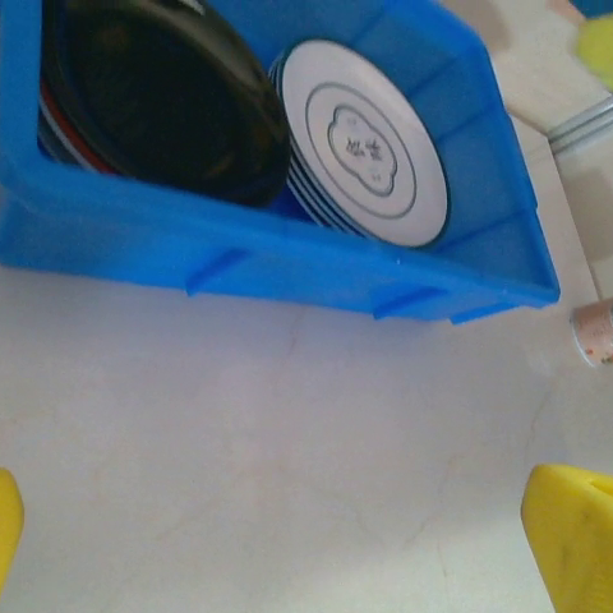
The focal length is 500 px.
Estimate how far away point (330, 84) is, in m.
0.39
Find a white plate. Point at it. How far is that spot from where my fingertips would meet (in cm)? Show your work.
Where the fingertips would meet: at (270, 492), depth ≈ 9.4 cm
White plate: at (362, 141), depth ≈ 39.6 cm
Ahead = object depth − fingertip depth = 39.6 − 9.4 = 30.2 cm
Right of the fingertips ≈ 7.7 cm
Down from the fingertips ≈ -16.5 cm
Total distance = √(ahead² + right² + down²) = √(30.2² + 7.7² + (-16.5)²) = 35.3 cm
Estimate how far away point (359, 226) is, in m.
0.34
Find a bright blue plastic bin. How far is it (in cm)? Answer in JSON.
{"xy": [64, 213], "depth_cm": 16.1}
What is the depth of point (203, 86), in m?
0.29
